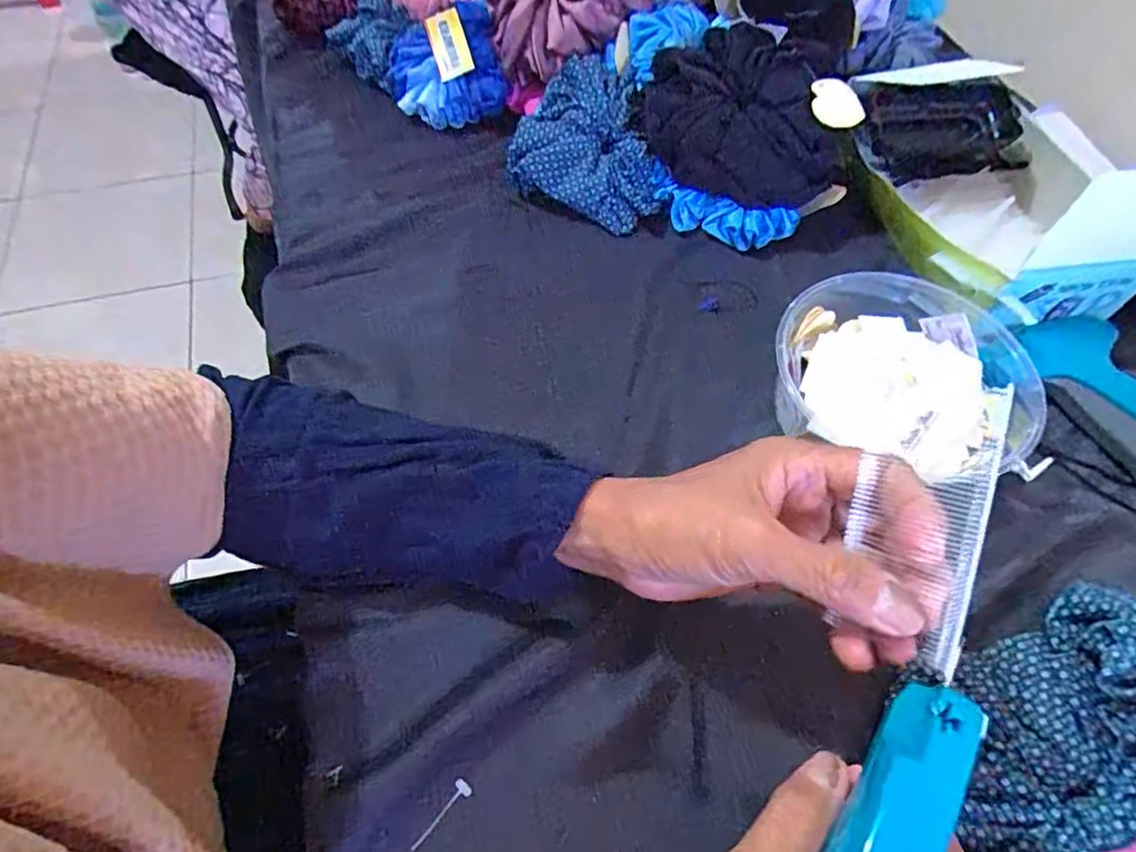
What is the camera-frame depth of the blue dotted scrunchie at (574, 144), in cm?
48.5
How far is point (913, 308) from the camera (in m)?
0.35
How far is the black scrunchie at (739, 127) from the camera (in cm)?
46.6
